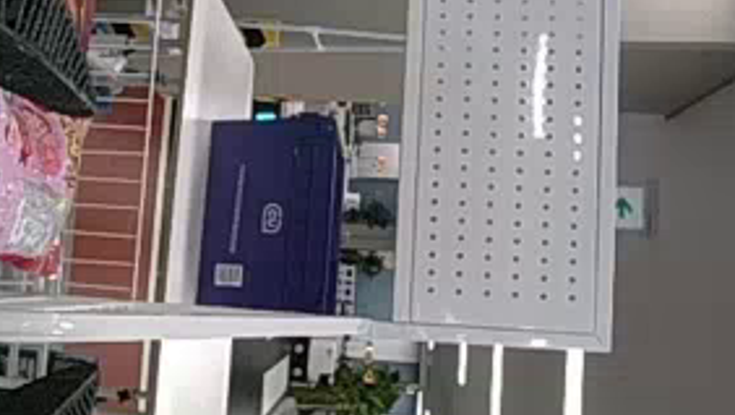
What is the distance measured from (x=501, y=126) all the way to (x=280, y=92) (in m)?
2.459

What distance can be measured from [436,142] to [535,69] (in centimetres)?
11.3

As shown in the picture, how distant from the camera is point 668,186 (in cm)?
299.6

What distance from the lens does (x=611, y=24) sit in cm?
54.8

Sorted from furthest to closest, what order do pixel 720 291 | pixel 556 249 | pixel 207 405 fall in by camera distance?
pixel 720 291 > pixel 207 405 > pixel 556 249

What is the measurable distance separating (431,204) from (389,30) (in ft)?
6.350

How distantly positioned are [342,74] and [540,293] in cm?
221.3

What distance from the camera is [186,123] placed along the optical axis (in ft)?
4.187

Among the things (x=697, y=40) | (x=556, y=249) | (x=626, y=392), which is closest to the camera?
(x=556, y=249)

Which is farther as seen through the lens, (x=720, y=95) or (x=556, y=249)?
(x=720, y=95)

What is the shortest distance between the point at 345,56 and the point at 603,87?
1.994 metres

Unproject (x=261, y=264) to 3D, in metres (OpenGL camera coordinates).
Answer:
(-0.261, -0.141, -1.365)

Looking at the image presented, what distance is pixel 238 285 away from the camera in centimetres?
136.2

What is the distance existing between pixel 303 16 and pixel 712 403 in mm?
2347

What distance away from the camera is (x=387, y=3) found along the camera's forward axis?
2337 mm

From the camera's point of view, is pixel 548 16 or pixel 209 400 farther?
pixel 209 400

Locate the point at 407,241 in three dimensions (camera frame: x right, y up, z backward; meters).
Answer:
(0.035, -0.031, -0.519)

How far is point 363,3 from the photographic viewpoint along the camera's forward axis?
234.1 cm

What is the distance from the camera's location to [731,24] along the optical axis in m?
2.275

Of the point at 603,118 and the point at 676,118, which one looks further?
the point at 676,118

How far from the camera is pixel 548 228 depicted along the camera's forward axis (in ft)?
1.709

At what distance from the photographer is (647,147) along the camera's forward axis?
323.7cm

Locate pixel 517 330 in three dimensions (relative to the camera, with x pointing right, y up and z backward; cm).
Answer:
(12.9, -10.7, -50.3)
